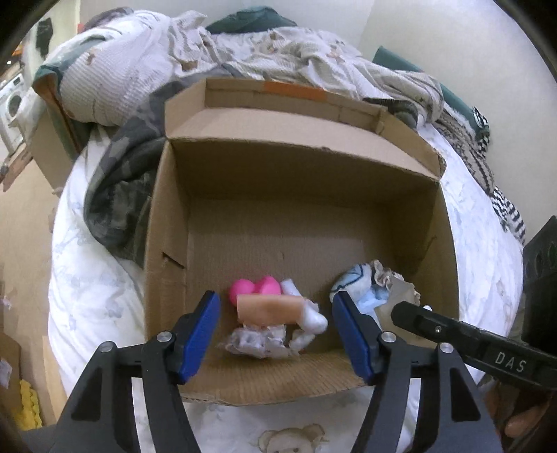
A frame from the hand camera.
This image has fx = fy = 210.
est. distance the pink toy at (254, 288) to the open cardboard box at (167, 216) ... 99 mm.
3D dist pixel (190, 216) to the beige soft tube at (268, 309) ... 135 mm.
d(pixel (318, 173), pixel (105, 308)) ... 274 mm.
range to the open cardboard box at (167, 216) ... 149 mm.
camera depth of the beige soft tube at (268, 309) ... 175 mm.
pixel (190, 216)/the pink toy at (254, 288) farther from lens ... Pixel (190, 216).
pixel (333, 69) z-depth ... 339 mm.
